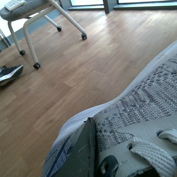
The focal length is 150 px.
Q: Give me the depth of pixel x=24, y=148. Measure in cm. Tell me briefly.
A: Roughly 70.1 cm.
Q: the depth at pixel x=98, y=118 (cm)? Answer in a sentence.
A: Pixel x=98, y=118 sits about 9.3 cm away.
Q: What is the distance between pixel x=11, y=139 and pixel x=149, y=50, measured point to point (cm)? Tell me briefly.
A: approx 96.9 cm
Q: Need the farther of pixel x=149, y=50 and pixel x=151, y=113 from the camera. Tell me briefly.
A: Looks like pixel x=149, y=50.
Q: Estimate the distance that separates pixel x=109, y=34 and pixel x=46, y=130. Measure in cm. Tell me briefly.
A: ~93.6 cm
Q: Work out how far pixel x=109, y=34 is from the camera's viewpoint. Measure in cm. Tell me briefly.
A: Somewhere near 126.3 cm.
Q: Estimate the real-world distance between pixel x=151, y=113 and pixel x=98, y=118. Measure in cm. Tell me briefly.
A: roughly 3.1 cm
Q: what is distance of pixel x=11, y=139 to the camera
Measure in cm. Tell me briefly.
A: Approximately 76.8 cm.
